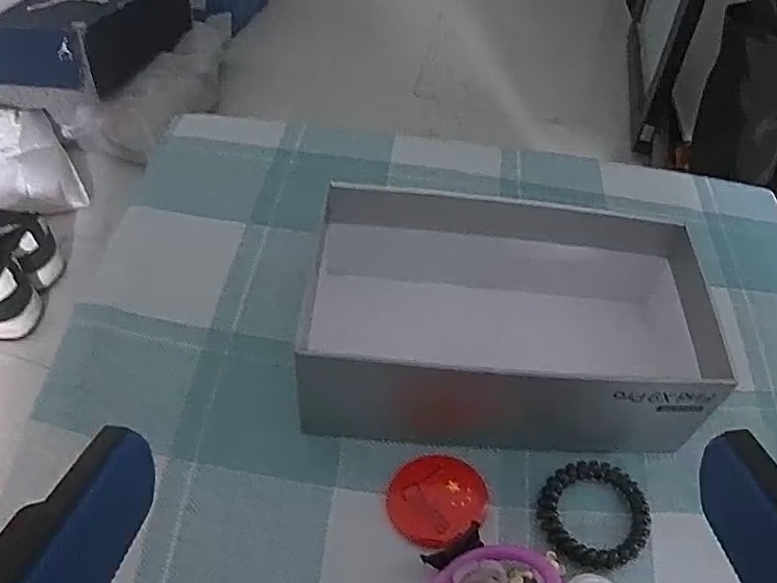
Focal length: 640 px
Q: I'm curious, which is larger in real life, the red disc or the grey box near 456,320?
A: grey box
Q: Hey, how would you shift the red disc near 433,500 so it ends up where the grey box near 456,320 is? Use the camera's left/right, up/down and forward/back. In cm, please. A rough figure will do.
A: right 1 / up 7 / forward 7
